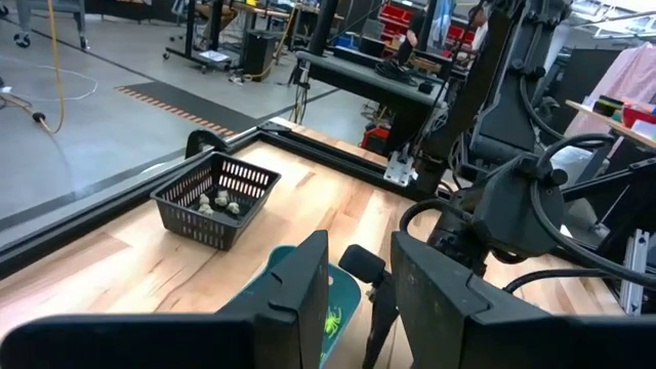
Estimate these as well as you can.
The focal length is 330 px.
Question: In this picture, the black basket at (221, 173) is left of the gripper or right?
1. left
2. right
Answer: 1.

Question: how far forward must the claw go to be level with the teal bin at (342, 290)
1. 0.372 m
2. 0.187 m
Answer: 2.

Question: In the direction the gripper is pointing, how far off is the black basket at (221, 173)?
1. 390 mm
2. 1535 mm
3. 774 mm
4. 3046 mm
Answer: 1.

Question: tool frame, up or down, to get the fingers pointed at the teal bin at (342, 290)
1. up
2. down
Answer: 2.

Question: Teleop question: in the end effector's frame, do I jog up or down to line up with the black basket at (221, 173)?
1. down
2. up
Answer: 1.

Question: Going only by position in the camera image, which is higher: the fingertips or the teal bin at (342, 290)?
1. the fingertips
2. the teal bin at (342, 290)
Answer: 1.

